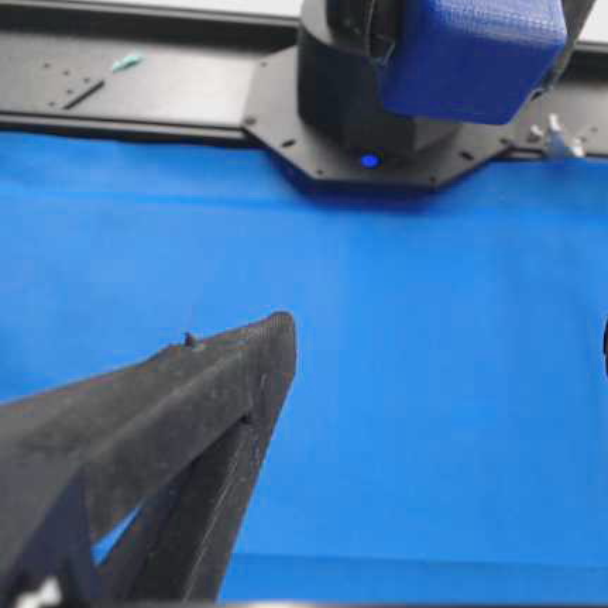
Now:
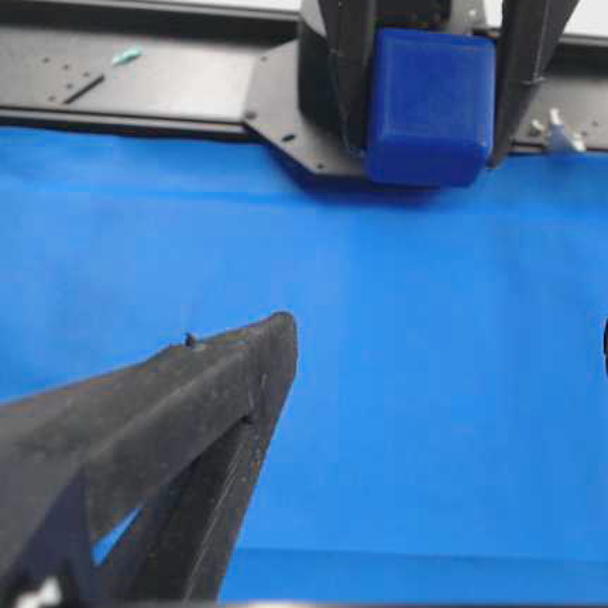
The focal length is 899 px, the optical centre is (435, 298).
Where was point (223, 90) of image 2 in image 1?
[223, 96]
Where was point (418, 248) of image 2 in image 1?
[416, 253]
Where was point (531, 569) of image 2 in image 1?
[529, 573]
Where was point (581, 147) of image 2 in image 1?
[581, 153]
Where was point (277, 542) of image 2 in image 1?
[274, 546]
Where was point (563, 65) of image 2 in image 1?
[562, 71]
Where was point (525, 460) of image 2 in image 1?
[523, 464]
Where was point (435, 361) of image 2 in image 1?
[433, 366]
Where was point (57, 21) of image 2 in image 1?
[57, 27]
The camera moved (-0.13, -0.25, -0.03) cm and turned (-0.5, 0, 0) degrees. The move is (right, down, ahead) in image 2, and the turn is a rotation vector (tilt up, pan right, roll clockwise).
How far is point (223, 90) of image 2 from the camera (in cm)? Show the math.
In image 1: (223, 96)
Lens distortion: small
Corrected for the turn = (223, 96) rotated by (0.5, 0, 0) degrees = (223, 88)
Parallax in y = 88 − 90 = -2 px, too small to triangulate
Depth ≈ 70.7 cm
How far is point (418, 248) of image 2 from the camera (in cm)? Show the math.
In image 1: (416, 253)
Lens distortion: small
Corrected for the turn = (416, 253) rotated by (0.5, 0, 0) degrees = (416, 245)
Parallax in y = 245 − 248 = -3 px, too small to triangulate
Depth ≈ 59.9 cm
